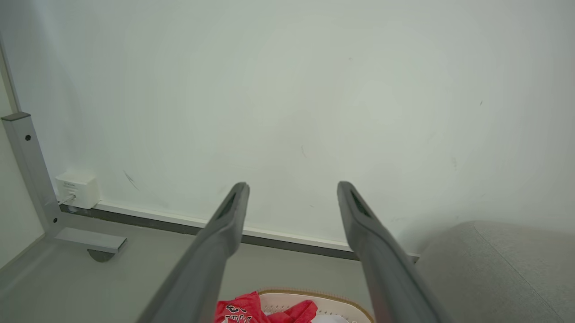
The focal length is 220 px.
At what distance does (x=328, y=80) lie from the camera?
523 millimetres

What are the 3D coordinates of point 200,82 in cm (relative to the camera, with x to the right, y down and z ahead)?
(-21.3, -21.1, 52.4)

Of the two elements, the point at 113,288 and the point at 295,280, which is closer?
the point at 113,288

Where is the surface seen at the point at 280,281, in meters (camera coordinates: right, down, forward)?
(-0.026, 0.343, 0.666)

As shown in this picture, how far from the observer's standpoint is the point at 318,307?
0.51 metres

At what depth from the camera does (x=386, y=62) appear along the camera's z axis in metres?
0.50

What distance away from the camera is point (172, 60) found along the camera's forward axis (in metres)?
0.50

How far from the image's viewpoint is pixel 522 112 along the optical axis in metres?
0.56

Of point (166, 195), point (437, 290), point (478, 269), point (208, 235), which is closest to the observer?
point (208, 235)

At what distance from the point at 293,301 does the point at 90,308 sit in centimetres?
47.5

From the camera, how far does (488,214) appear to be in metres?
0.72

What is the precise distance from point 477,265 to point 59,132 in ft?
3.67

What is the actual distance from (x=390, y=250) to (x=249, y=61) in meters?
0.53

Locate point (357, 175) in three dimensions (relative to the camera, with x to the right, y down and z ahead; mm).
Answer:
(204, 16, 646)

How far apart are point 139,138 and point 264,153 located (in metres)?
0.34

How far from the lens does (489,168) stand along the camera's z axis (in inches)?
25.01

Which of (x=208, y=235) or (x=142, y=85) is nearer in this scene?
(x=208, y=235)

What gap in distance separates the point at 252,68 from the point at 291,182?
1.066ft

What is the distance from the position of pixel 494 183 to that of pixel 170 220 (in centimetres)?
103.3

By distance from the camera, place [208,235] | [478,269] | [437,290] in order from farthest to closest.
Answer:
[437,290]
[478,269]
[208,235]

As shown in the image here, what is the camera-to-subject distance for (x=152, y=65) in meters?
0.51

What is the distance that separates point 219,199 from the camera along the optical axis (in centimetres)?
68.3

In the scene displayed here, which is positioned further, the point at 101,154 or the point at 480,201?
the point at 480,201
